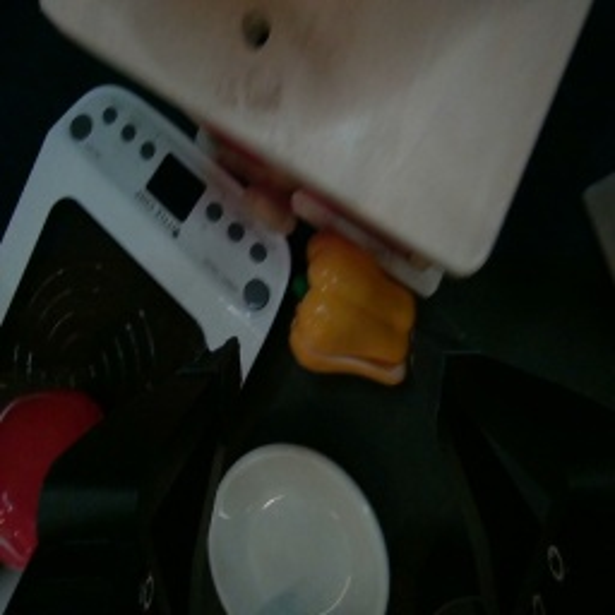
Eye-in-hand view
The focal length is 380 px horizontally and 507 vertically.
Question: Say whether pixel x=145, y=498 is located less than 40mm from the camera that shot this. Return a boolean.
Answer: False

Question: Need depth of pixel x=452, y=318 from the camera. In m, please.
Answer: ~0.201m.

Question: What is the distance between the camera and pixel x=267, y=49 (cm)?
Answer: ~11.1cm.

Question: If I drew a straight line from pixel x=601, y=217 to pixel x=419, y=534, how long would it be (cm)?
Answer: ~15.4cm.

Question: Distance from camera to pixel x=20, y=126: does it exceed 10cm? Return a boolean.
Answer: True

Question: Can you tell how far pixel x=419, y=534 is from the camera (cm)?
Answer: ~19.7cm.

